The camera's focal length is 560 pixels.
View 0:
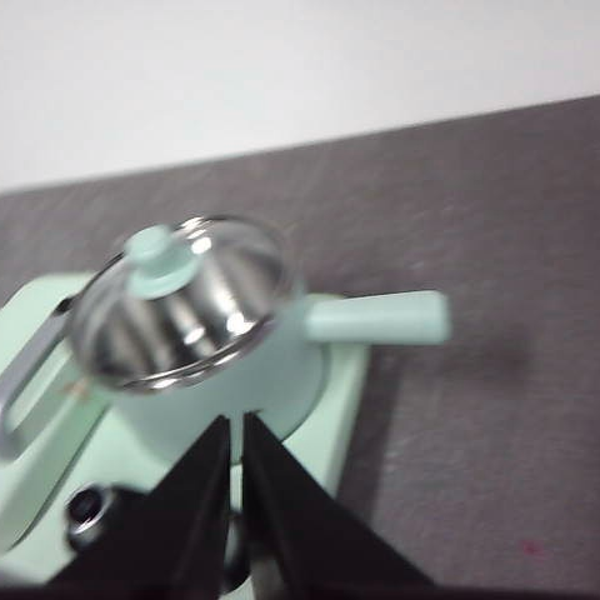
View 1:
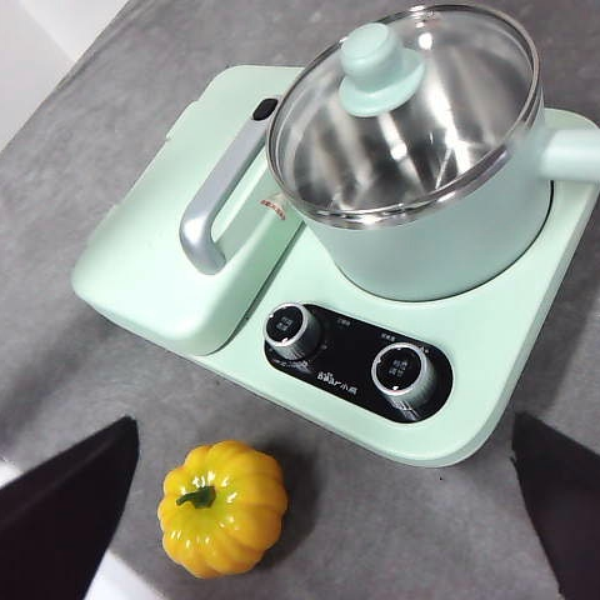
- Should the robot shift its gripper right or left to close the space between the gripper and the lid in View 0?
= left
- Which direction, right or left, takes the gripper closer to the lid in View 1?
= right
